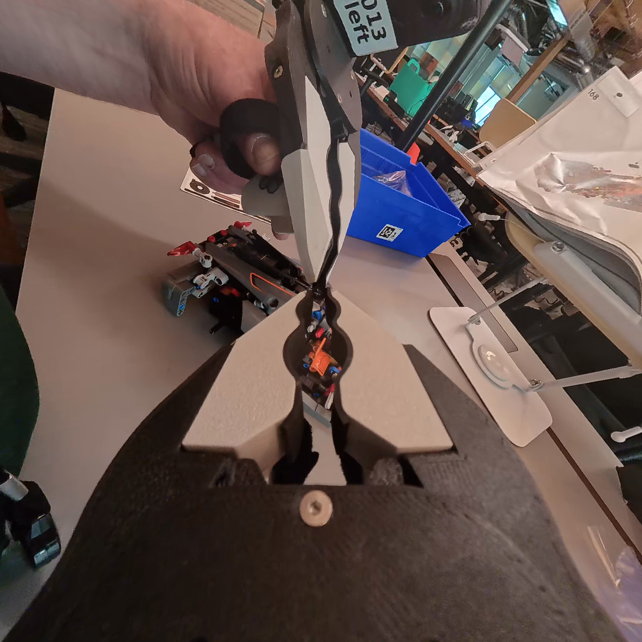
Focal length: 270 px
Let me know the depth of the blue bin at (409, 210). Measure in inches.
It's 17.3 in away.
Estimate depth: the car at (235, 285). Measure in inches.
Roughly 9.1 in from the viewpoint.
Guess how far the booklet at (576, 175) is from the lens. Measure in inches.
It's about 12.7 in away.
